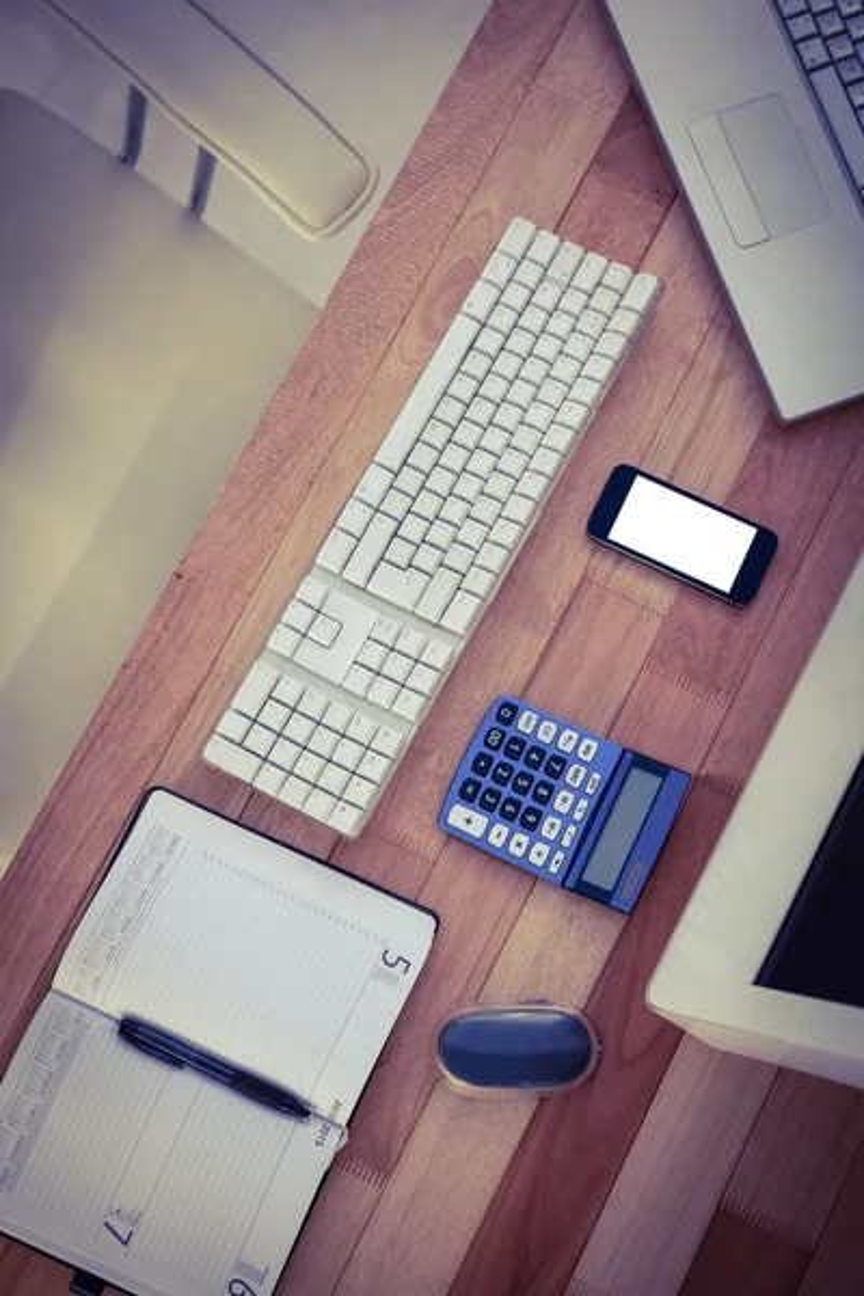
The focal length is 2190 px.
The white smartphone at (683, 534) lies at roughly 148 centimetres from the camera.
The white computer keyboard at (430, 525) lies at roughly 146 centimetres from the camera.
The notebook lined page at (249, 953) lies at roughly 142 centimetres from the camera.
The surface at (597, 821) lies at roughly 143 centimetres from the camera.
The blue calculator at (562, 802) lies at roughly 143 centimetres from the camera.
